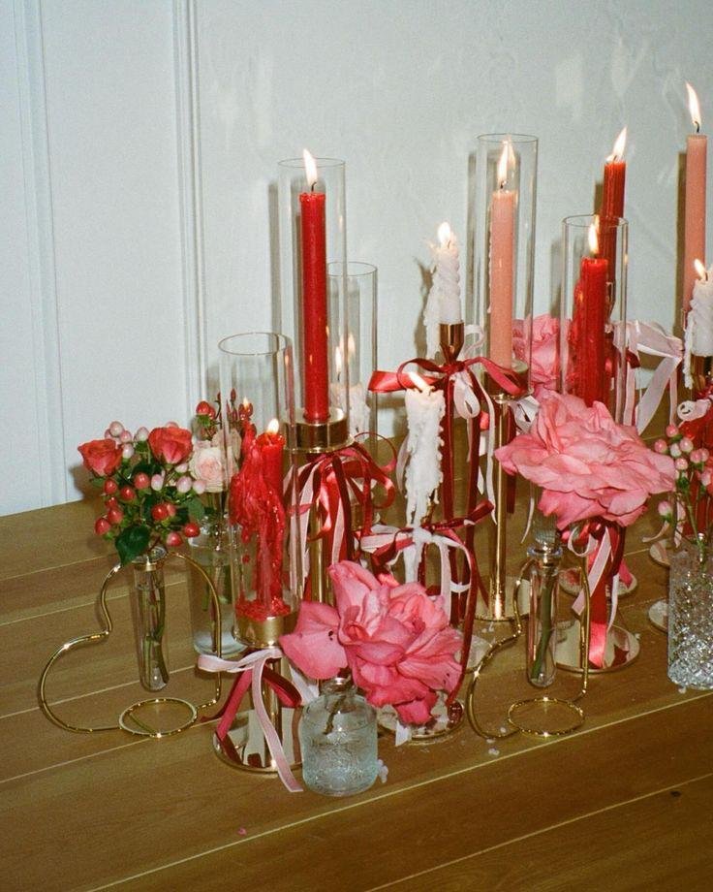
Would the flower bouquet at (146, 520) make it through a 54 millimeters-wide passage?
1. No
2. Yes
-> 1.
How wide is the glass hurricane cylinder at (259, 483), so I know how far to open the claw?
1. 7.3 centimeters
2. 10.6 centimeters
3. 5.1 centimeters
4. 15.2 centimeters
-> 3.
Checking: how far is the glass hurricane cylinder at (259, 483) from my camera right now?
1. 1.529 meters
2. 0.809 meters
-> 1.
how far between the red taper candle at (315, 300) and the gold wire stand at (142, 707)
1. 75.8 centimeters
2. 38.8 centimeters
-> 2.
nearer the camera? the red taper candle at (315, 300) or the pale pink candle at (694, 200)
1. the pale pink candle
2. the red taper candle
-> 2.
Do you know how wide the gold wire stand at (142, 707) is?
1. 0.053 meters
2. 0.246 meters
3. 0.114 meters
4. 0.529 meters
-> 3.
